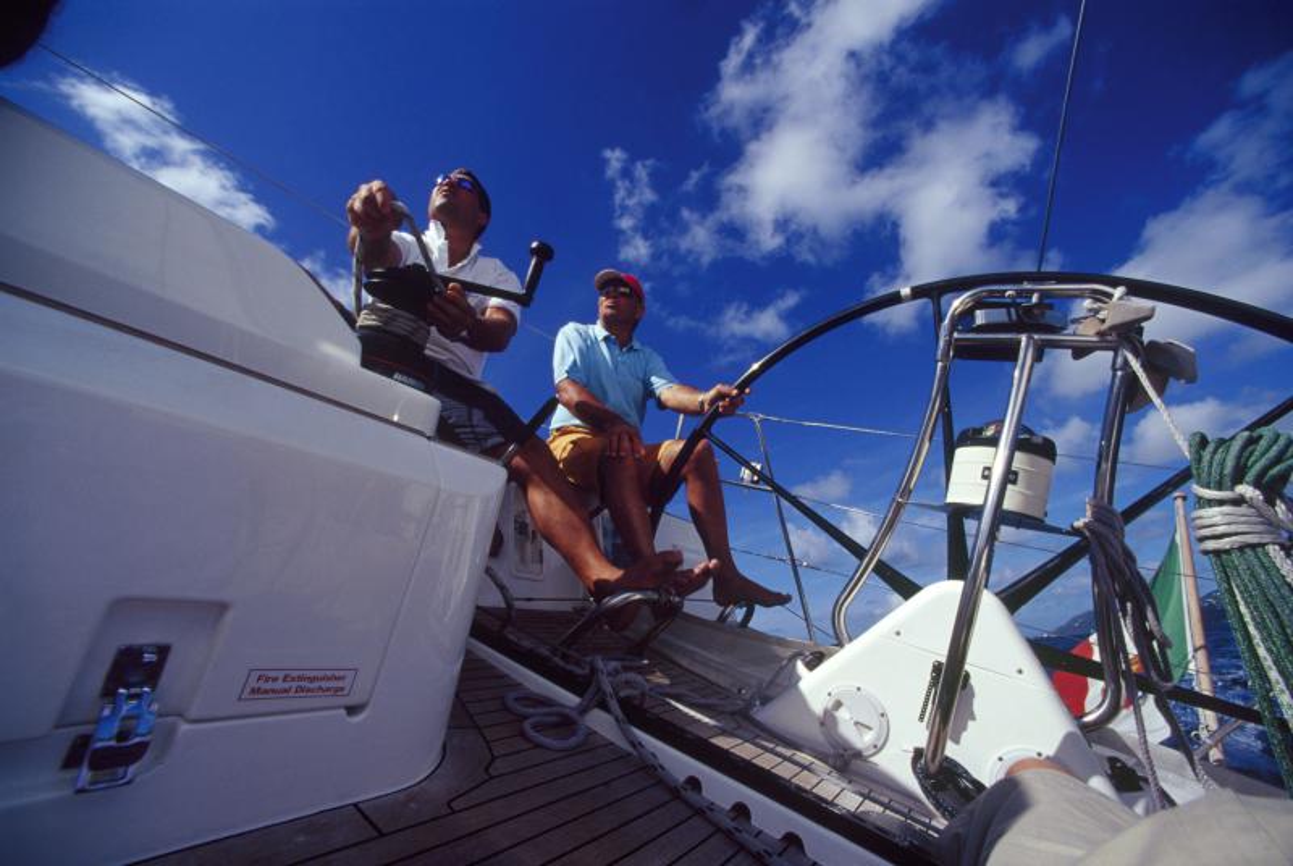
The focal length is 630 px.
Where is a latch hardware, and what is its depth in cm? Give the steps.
Position in the image: (123, 718)
Edge pixels: (99, 789), (149, 643)
Apparent span = sqrt((149 - 99)**2 + (789 - 643)**2) = 154 px
True span ~ 10.8 cm
Distance from the camera = focal length * true span / apparent span = 630 * 10.8 / 154 = 44.2 cm
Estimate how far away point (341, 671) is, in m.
0.530
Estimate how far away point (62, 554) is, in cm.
41.2
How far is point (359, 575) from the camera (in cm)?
53.1
